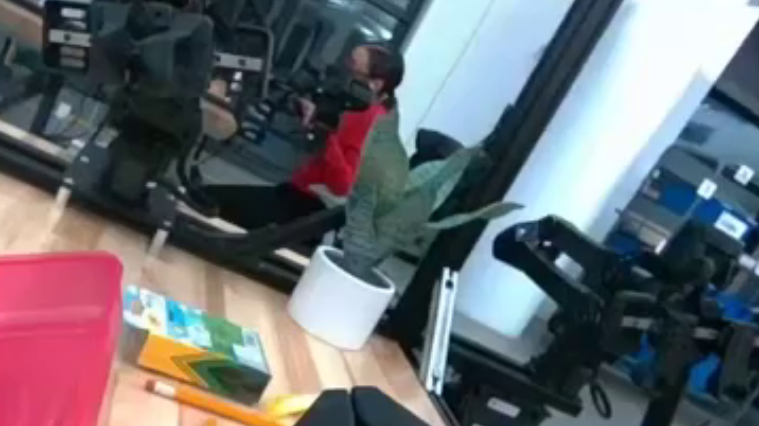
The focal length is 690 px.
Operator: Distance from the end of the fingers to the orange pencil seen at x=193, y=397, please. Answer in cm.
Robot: Something like 39.0 centimeters.
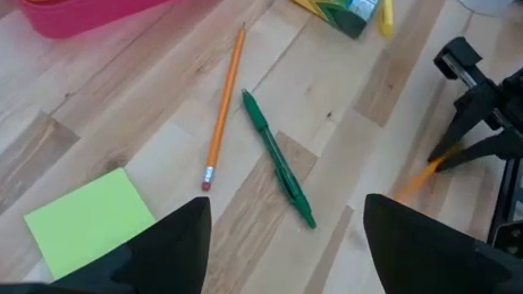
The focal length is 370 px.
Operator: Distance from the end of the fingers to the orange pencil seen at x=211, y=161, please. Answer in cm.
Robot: Something like 21.9 centimeters.
